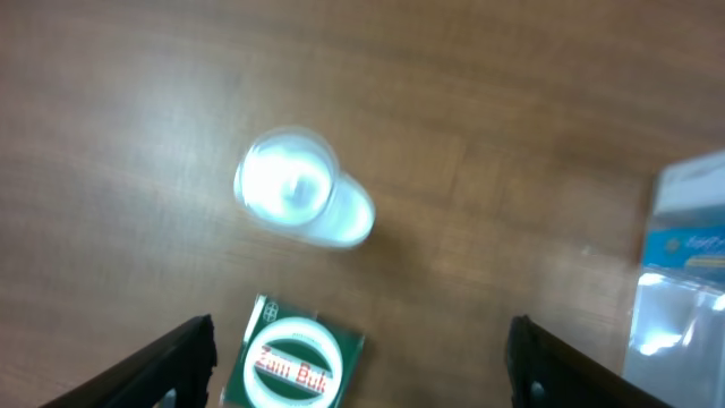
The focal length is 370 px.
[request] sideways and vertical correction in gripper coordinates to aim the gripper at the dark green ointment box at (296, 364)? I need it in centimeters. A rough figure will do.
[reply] left 4 cm, then down 10 cm
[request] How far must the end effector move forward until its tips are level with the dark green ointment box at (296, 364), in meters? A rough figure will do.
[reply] 0.08 m
